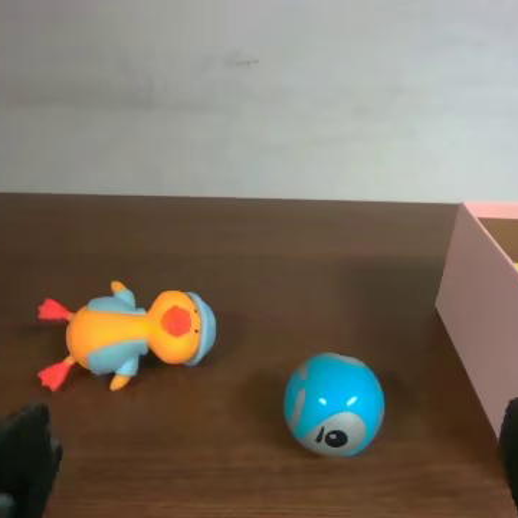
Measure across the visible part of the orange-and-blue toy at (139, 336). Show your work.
Physical size ≈ 10.0 cm
Edge pixels: (66, 336), (215, 336)
Size in pixels = 215 - 66 = 149 px
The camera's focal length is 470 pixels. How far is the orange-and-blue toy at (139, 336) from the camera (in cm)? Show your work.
Depth = focal length * physical size / size in pixels = 470 * 10.0 / 149 = 31.5 cm
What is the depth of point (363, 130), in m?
0.58
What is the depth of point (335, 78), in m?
0.55
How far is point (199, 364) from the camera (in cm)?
35.1
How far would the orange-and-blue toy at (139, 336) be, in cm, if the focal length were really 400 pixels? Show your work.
Depth = focal length * physical size / size in pixels = 400 * 10.0 / 149 = 26.8 cm
